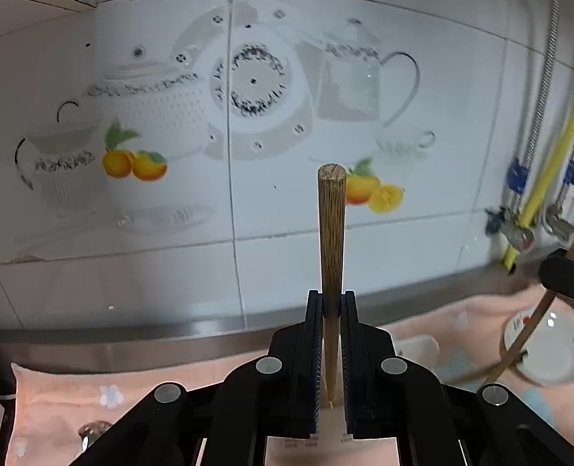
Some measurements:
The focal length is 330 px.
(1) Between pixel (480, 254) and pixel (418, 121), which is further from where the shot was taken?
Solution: Pixel (480, 254).
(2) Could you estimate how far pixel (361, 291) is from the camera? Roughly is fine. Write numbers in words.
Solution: Forty-three centimetres.
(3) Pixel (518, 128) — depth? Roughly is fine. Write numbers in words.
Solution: Thirty-six centimetres.
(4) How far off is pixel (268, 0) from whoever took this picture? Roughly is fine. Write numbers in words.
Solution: Twenty-three centimetres.
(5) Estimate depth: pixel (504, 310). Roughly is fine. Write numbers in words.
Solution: Forty-eight centimetres.
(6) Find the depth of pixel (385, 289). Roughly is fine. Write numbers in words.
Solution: Forty-four centimetres.
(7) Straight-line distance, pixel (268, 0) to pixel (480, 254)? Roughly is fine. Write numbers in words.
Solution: Forty-seven centimetres.
